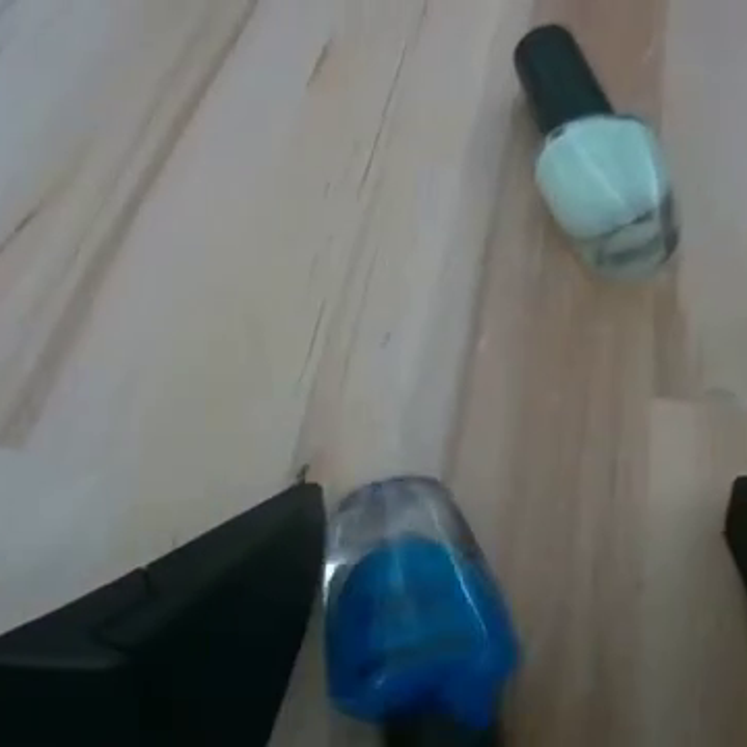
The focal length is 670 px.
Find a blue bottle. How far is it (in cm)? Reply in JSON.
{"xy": [418, 629], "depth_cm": 8.8}
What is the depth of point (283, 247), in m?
0.141
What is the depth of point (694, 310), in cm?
13.2
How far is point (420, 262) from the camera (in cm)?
13.9
